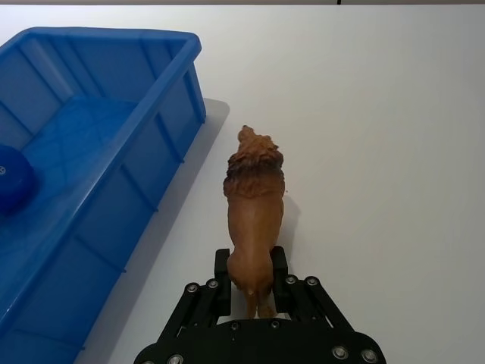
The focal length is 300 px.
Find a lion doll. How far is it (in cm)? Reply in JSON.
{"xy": [253, 206], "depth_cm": 16.1}
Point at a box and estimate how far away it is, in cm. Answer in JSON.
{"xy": [114, 34], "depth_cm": 23.9}
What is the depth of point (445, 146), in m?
0.227
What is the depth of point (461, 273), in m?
0.174
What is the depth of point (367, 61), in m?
0.296
